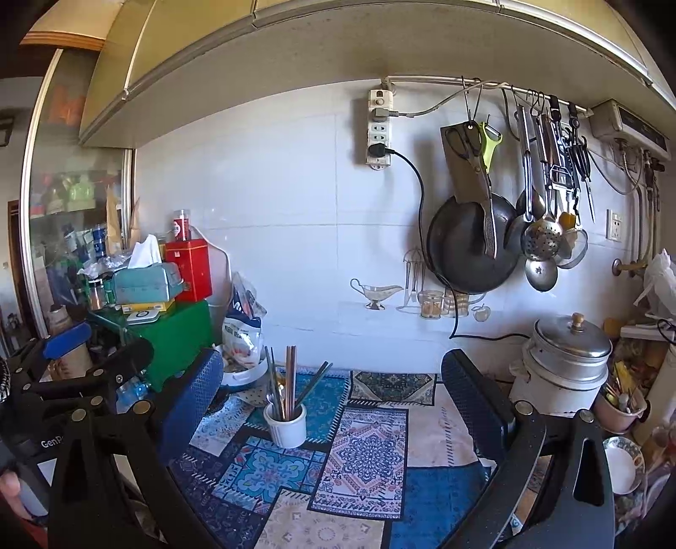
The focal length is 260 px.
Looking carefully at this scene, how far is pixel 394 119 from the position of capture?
52.4 centimetres

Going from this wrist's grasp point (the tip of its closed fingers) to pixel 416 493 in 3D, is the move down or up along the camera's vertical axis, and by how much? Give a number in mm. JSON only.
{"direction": "down", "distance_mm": 378}

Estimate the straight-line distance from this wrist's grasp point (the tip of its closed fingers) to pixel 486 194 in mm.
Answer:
477

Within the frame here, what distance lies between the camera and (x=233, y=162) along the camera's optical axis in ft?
2.197

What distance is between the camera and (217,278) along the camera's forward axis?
78.0 cm

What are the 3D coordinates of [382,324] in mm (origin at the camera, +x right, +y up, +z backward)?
(135, -119, -665)

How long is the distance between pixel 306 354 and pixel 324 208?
42.4 cm

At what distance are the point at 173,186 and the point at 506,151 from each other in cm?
101.5

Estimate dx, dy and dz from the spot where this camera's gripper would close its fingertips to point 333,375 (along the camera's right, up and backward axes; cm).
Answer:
(0.7, -24.4, -59.5)

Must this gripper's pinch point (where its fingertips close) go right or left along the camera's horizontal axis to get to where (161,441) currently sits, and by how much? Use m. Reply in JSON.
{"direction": "left", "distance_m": 0.055}

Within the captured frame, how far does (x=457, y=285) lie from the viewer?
533mm

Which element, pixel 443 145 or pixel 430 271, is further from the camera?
pixel 430 271

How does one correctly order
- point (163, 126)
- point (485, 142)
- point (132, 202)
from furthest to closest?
1. point (132, 202)
2. point (163, 126)
3. point (485, 142)

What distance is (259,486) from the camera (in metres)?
0.382

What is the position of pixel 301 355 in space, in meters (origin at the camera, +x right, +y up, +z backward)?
(-0.089, -0.230, -0.759)

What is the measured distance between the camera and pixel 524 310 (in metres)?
0.542

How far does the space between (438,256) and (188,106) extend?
77.9 centimetres

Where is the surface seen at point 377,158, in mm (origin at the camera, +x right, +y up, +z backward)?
(104, 270, -537)

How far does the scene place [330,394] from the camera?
0.695m

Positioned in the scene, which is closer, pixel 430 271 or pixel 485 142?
pixel 485 142

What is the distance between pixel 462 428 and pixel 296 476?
1.333 feet

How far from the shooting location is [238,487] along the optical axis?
1.212 feet

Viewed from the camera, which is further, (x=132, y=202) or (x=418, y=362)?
(x=132, y=202)

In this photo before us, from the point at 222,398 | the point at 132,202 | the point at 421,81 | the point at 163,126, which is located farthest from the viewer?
the point at 132,202

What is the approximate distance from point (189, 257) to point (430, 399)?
80.7cm

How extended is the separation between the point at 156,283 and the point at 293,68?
64.9 centimetres

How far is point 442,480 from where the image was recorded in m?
0.375
